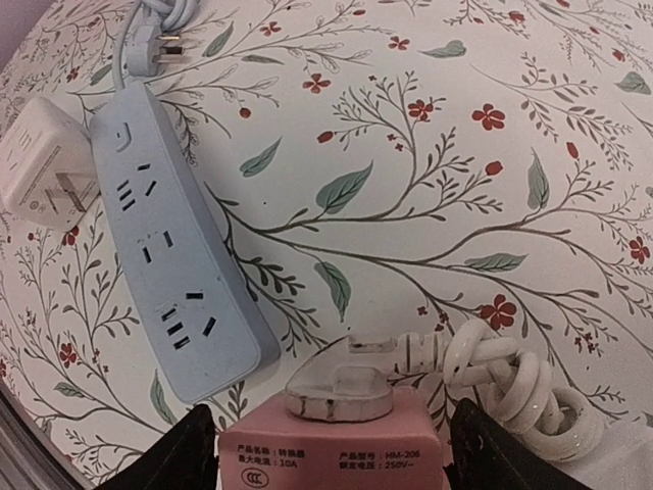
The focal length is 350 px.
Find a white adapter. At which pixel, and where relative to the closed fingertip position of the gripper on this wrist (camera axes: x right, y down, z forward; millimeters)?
(42, 164), offset (-151, -94, 43)

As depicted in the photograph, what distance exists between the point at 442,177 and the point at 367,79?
6.8 centimetres

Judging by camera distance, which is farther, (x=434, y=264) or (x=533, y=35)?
(x=533, y=35)

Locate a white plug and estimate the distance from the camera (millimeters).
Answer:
(342,393), 88 millimeters

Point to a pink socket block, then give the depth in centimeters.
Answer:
(332, 454), 7.4 centimeters

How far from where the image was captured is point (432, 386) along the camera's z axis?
5.16 inches

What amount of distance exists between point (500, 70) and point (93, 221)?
25.4 centimetres

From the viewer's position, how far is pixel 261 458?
0.250ft

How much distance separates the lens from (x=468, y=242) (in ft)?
0.470

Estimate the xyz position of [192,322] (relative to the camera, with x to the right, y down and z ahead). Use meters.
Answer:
(-0.052, 0.030, 0.126)

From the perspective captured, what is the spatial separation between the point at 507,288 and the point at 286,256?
9.9cm

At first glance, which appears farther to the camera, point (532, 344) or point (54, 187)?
point (54, 187)

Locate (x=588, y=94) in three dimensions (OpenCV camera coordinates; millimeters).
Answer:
(151, -86, 150)

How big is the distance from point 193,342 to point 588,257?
0.176 m

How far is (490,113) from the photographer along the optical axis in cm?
15.6

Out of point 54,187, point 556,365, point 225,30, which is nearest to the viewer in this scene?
point 556,365

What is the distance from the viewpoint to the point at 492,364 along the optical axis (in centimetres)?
9.8

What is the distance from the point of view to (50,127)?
0.135m

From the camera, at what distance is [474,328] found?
0.104m

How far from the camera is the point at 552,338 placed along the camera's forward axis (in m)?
0.127
